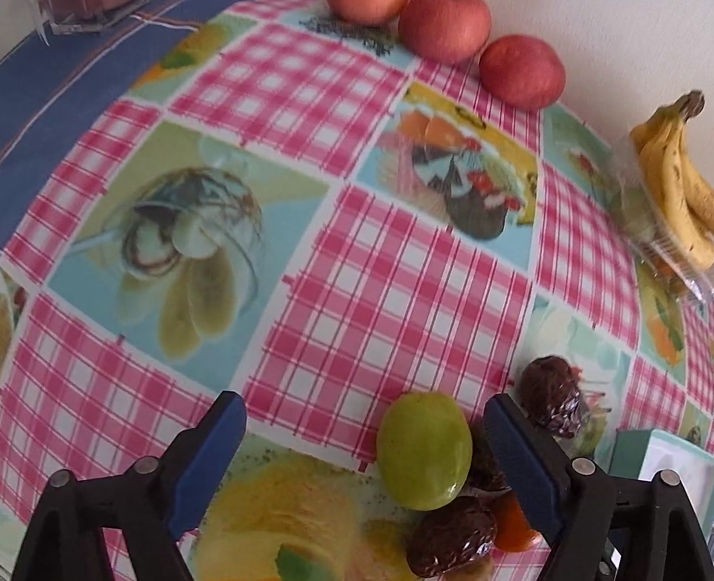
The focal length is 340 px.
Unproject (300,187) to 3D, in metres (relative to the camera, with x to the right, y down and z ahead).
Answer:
(-0.028, -0.052, 0.164)

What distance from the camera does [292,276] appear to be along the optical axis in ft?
0.495

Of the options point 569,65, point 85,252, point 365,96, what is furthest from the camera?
point 569,65

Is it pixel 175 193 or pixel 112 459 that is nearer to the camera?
pixel 112 459

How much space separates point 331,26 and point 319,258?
21.3 centimetres

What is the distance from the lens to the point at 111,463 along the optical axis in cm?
10.5

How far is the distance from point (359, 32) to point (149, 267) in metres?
0.244

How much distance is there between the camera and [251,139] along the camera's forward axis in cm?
16.6

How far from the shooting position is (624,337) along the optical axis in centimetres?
19.3

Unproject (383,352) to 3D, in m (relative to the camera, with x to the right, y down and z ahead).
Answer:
(0.012, 0.028, 0.152)

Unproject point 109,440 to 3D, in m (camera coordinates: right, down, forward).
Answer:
(-0.109, 0.064, 0.108)

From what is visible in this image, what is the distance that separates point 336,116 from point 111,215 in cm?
13.7

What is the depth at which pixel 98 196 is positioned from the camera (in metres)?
0.137

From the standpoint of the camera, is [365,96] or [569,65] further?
[569,65]

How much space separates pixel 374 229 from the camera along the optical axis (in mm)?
168

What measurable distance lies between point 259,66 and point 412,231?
15.0 cm

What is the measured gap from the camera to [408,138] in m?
0.190

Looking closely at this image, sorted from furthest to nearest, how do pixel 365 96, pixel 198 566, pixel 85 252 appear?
pixel 365 96 → pixel 85 252 → pixel 198 566

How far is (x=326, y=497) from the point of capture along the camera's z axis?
0.414ft

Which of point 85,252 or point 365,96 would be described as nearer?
point 85,252

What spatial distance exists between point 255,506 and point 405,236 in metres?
0.146

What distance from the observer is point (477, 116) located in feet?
0.728
